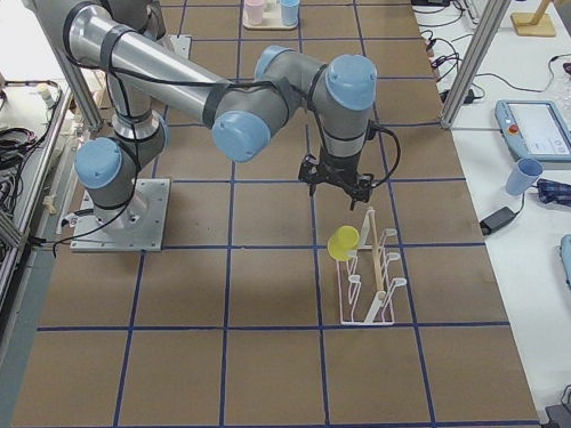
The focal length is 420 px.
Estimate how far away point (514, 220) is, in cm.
130.9
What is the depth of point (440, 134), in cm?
139.2
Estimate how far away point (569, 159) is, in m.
1.403
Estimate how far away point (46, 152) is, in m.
2.257
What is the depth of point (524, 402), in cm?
96.8
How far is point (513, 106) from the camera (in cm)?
152.8
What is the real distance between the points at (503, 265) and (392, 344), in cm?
46.9
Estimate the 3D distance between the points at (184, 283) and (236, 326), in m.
0.190
